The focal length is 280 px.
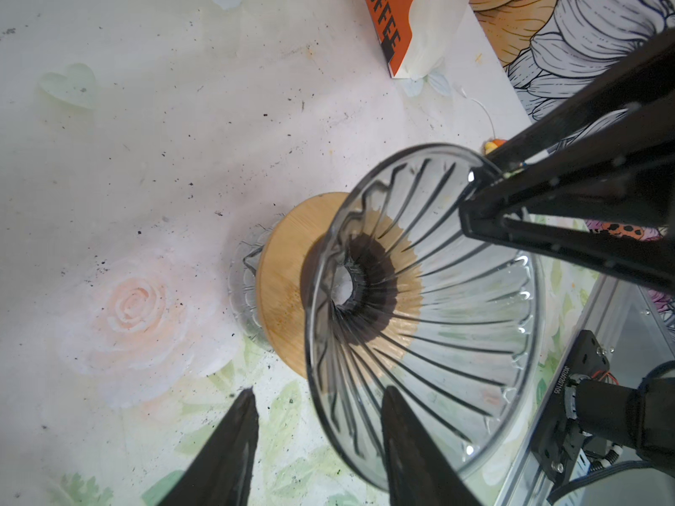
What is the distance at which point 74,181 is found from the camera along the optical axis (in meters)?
0.189

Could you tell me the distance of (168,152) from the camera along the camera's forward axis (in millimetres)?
219

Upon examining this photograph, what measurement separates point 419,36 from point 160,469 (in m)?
0.425

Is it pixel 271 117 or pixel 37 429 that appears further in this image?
pixel 271 117

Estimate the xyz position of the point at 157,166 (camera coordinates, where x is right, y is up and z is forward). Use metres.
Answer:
(-0.143, 0.064, 0.214)

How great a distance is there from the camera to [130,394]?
192 millimetres

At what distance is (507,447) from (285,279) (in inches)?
14.48

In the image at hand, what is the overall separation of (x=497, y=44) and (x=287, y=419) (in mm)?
626

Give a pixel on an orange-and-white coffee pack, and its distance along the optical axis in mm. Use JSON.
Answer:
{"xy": [403, 35], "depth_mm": 304}

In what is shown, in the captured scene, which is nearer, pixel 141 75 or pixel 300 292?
pixel 300 292

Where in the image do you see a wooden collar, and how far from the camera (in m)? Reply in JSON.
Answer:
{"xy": [282, 285], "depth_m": 0.139}

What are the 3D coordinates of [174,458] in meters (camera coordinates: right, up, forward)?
(-0.116, -0.136, 0.200)

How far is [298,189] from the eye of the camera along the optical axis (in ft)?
0.880

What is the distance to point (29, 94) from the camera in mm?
182

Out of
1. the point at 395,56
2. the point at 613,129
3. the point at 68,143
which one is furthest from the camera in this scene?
the point at 395,56

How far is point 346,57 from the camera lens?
314 millimetres

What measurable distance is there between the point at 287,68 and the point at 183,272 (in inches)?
8.22

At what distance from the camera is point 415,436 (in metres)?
0.075

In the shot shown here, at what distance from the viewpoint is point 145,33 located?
0.221 metres
